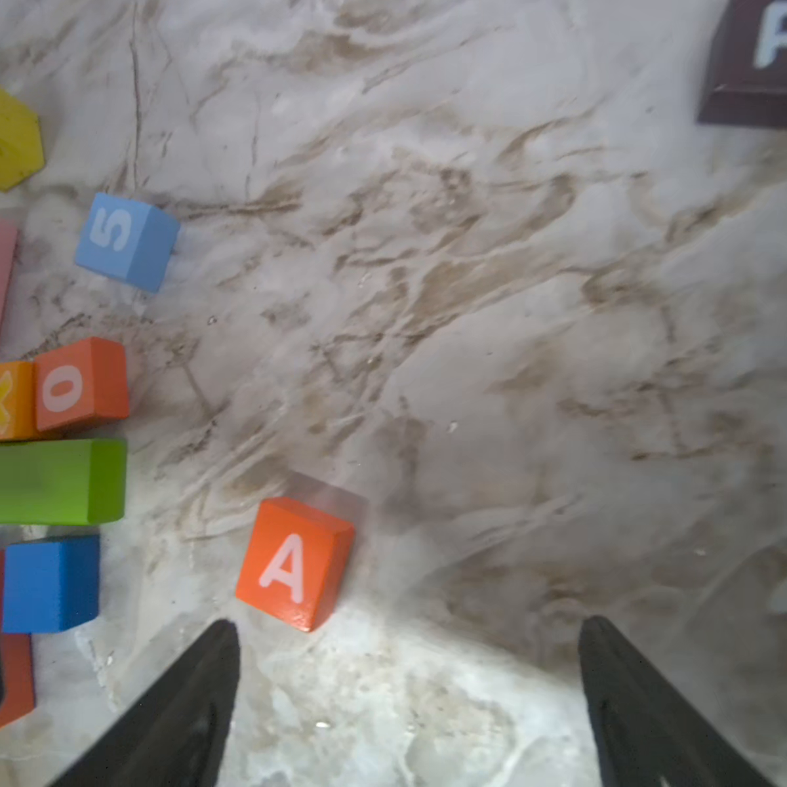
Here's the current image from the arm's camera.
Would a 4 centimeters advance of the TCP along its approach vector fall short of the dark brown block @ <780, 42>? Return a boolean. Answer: True
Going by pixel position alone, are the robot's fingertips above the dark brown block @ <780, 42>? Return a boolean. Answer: False
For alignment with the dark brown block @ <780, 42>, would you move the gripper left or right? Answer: right
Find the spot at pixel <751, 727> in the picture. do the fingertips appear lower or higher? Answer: Higher
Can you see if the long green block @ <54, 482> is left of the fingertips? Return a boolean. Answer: True
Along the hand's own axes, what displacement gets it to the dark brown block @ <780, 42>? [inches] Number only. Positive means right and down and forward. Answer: (3.9, -4.5, 3.3)
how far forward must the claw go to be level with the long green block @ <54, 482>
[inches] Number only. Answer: 2.7
